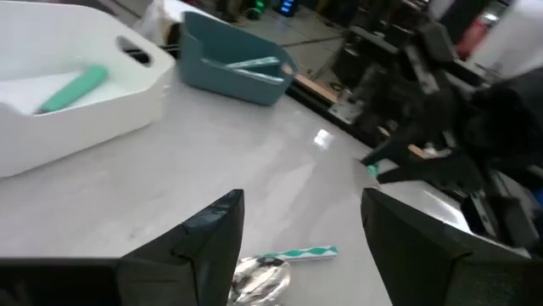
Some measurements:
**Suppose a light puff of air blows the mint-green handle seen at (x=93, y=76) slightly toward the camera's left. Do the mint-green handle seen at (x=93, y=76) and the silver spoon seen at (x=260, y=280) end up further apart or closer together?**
further apart

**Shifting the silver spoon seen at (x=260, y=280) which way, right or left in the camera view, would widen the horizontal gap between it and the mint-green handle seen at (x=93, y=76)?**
right

